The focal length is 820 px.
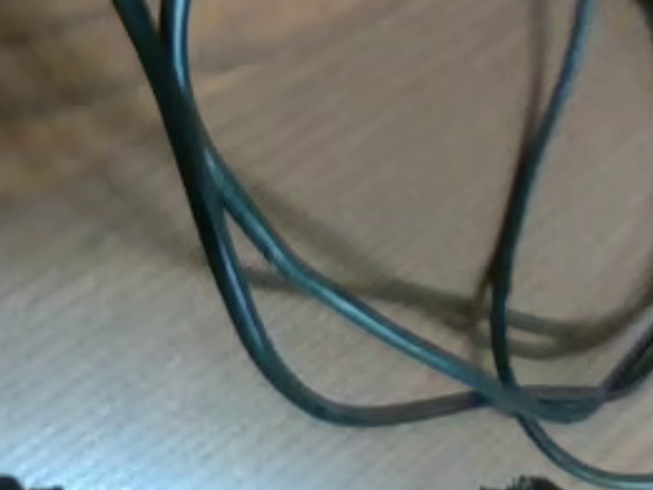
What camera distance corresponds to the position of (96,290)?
18.7 cm

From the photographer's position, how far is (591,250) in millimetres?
261

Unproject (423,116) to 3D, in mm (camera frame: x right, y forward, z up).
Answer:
(27, 232, 36)

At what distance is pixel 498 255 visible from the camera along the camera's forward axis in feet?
0.799

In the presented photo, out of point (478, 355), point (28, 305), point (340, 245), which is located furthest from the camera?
point (478, 355)

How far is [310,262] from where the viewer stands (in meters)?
0.214

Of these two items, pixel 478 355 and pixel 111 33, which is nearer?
pixel 111 33

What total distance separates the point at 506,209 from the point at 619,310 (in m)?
0.055

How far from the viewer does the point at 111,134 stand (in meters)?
0.190

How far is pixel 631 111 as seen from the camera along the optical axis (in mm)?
271

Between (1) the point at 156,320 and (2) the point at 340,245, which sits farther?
(2) the point at 340,245

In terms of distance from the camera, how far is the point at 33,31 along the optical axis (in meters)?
0.182

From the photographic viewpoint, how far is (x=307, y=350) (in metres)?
0.213

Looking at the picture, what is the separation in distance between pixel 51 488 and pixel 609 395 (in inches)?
6.74

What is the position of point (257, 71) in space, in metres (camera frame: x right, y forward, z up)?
(-0.018, 0.208, 0.044)

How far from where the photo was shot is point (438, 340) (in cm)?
23.3

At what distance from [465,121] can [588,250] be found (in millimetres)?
60

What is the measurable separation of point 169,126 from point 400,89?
69 millimetres

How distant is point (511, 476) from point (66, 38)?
17.3cm

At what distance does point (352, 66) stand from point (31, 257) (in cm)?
9.9

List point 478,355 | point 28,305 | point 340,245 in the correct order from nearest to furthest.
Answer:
point 28,305 < point 340,245 < point 478,355

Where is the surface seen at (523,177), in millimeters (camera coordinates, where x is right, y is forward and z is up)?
(59, 249, 20)

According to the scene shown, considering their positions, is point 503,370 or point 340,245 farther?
point 503,370
